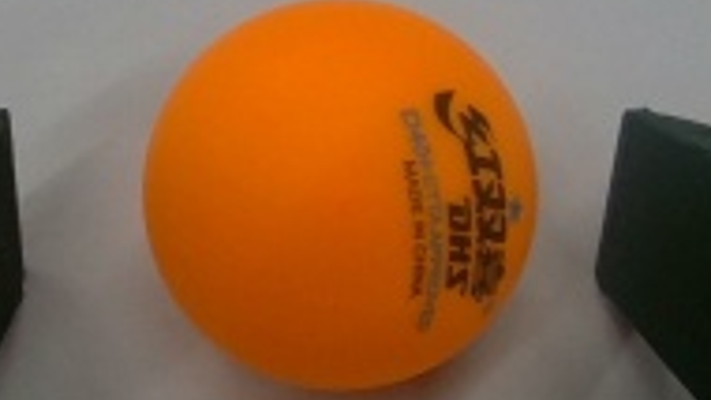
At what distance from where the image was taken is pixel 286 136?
0.234 feet

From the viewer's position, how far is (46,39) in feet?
0.372

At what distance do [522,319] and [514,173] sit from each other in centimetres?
3.5

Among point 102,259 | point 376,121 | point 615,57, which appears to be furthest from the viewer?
point 615,57

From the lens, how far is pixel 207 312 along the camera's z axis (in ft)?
0.263

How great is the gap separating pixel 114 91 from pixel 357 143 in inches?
2.14

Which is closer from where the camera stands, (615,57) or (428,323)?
(428,323)

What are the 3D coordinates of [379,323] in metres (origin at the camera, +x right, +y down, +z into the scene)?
(0.002, 0.011, 0.075)

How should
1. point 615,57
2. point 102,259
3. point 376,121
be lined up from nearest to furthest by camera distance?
point 376,121
point 102,259
point 615,57

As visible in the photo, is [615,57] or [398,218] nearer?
[398,218]

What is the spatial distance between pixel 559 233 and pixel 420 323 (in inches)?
1.65

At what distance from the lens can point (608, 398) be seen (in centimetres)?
10.3

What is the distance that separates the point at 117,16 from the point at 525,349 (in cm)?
7.3

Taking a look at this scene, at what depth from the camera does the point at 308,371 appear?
0.266 ft

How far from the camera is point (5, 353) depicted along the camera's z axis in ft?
0.313

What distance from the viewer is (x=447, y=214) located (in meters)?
0.072

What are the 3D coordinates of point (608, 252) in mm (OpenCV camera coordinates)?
(30, 6, 105)

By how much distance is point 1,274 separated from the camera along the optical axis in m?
0.088

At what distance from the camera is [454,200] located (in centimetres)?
7.2

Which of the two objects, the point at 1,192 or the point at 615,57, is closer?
the point at 1,192

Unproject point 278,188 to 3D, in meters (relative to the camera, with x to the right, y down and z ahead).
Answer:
(-0.007, -0.001, 0.072)

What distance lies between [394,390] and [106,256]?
3.9 centimetres
